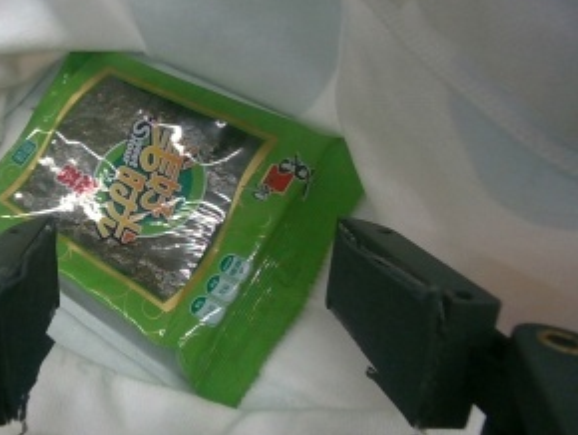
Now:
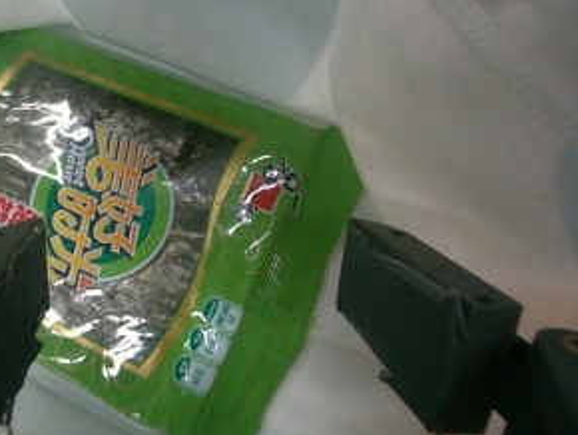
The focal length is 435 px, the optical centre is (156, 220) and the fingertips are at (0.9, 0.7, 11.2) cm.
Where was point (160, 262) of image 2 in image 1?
[190, 226]
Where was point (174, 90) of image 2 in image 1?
[216, 102]
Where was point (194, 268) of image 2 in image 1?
[216, 231]
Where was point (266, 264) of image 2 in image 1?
[275, 231]
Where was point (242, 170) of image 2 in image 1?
[263, 163]
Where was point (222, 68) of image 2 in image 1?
[254, 88]
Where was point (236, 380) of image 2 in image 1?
[241, 324]
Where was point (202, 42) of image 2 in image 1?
[239, 67]
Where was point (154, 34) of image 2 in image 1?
[204, 61]
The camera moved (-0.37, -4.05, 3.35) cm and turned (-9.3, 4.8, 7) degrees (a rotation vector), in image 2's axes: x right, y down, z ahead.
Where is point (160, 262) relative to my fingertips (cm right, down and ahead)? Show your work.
Same point in image 1: (190, 226)
Lens distortion: small
With the camera's turn undone = (190, 226) rotated by (9.3, -4.8, -7) degrees = (150, 153)
Shift in y = 153 − 262 = -109 px
Pixels from centre = 153 − 220 = -67 px
Depth = (focal length × move down − pixels from centre × move ahead) / shift = (435 × (-4.05) − (-67) × 3.35) / (-109) = (-1761.75 − (-224.45)) / (-109) = -1537.3 / (-109) = 14.1 cm
Right of the camera = (x − centre x) × depth / focal length = (160 − 156) × 14.1 / 435 = 0.1 cm
Down from the camera = (y − centre y) × depth / focal length = (262 − 220) × 14.1 / 435 = 1.4 cm
Offset = (right, down, depth) − fingertips = (0.1, 1.4, 14.1) − (0.9, 0.7, 11.2) = (-0.8, 0.7, 2.9) cm
Is that point where the fingertips would close? no
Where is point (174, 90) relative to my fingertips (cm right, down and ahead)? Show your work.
Same point in image 1: (216, 102)
Lens distortion: small
With the camera's turn undone = (216, 102) rotated by (9.3, -4.8, -7) degrees = (162, 19)
Shift in y = 19 − 90 = -71 px
Pixels from centre = 19 − 220 = -201 px
Depth = (focal length × move down − pixels from centre × move ahead) / shift = (435 × (-4.05) − (-201) × 3.35) / (-71) = (-1761.75 − (-673.35)) / (-71) = -1088.4 / (-71) = 15.3 cm
Right of the camera = (x − centre x) × depth / focal length = (174 − 156) × 15.3 / 435 = 0.6 cm
Down from the camera = (y − centre y) × depth / focal length = (90 − 220) × 15.3 / 435 = -4.6 cm
Offset = (right, down, depth) − fingertips = (0.6, -4.6, 15.3) − (0.9, 0.7, 11.2) = (-0.3, -5.3, 4.1) cm
Is that point where the fingertips would close? no
